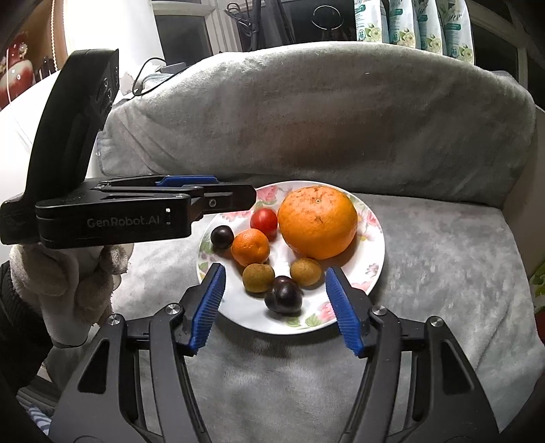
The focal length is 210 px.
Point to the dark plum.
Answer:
(283, 297)

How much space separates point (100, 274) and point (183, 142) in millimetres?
258

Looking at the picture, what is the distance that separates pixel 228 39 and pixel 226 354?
3.795 feet

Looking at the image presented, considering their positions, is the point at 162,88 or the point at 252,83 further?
the point at 162,88

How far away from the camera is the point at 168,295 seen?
197 mm

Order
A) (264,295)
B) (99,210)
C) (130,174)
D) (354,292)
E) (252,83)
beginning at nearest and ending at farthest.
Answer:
(99,210)
(354,292)
(264,295)
(252,83)
(130,174)

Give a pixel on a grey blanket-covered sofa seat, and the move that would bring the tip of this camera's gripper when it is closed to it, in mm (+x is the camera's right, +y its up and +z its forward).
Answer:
(442, 258), offset (176, -9, 35)

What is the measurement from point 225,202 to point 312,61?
0.18m

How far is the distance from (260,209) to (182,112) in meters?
0.18

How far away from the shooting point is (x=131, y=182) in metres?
0.13

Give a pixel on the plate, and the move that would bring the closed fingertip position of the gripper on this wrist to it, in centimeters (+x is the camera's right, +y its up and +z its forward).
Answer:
(373, 238), offset (9.0, 1.5, 4.7)

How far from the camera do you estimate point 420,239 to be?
0.19 meters

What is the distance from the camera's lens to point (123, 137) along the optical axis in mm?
353

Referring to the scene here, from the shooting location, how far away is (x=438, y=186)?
0.21m

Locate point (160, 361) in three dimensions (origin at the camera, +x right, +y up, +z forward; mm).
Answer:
(-35, -45, 46)

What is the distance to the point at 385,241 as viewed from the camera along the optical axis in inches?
7.92

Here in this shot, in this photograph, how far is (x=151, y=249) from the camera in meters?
0.26

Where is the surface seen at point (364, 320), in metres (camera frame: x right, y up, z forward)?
(0.036, -0.041, 0.070)

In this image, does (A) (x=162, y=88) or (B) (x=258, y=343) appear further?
(A) (x=162, y=88)

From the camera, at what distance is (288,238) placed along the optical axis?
0.18 meters
